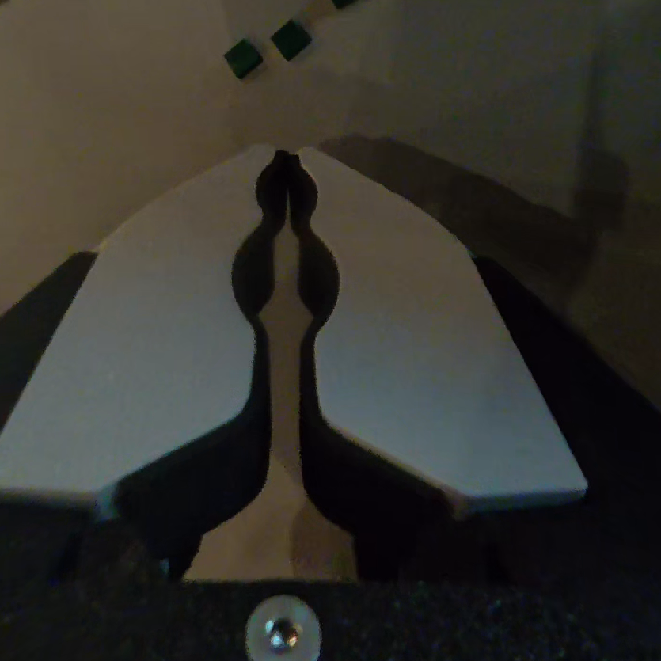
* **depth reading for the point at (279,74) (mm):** 162
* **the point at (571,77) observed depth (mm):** 142
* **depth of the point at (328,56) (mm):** 157
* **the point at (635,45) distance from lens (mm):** 138
